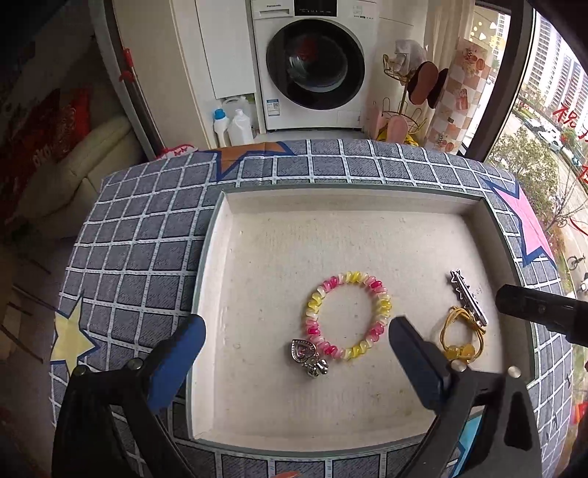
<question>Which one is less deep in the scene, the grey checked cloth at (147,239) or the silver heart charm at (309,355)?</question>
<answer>the silver heart charm</answer>
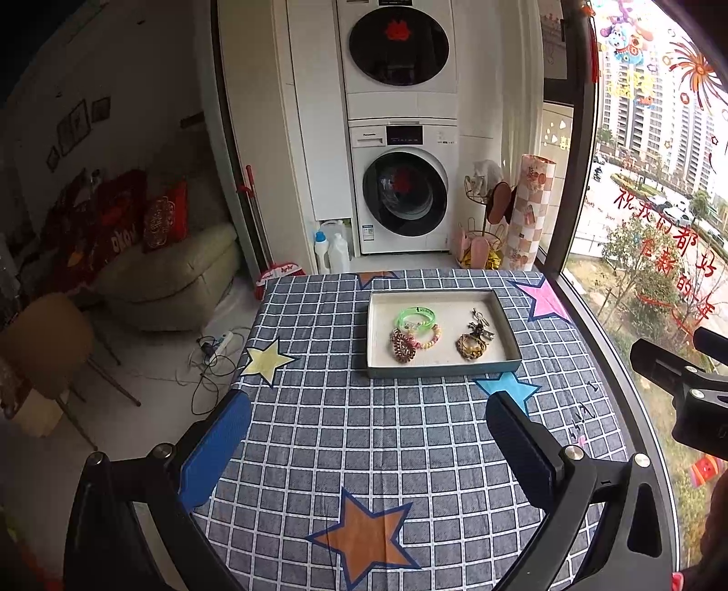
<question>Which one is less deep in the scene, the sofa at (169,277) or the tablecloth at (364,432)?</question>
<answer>the tablecloth</answer>
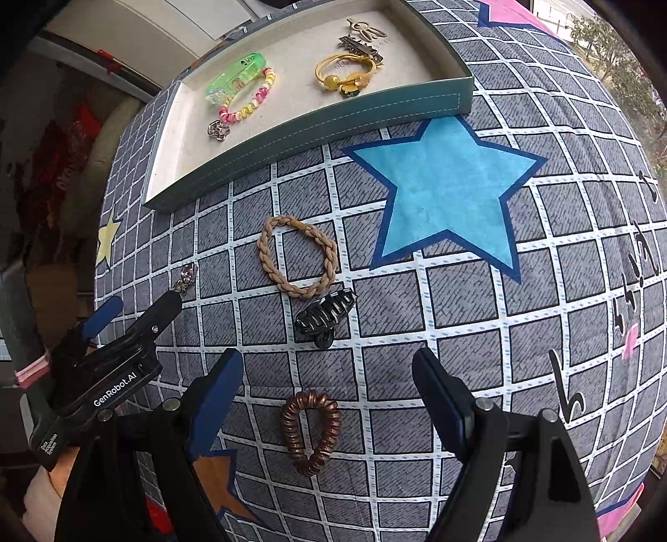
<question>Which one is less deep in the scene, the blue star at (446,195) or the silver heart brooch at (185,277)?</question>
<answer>the blue star</answer>
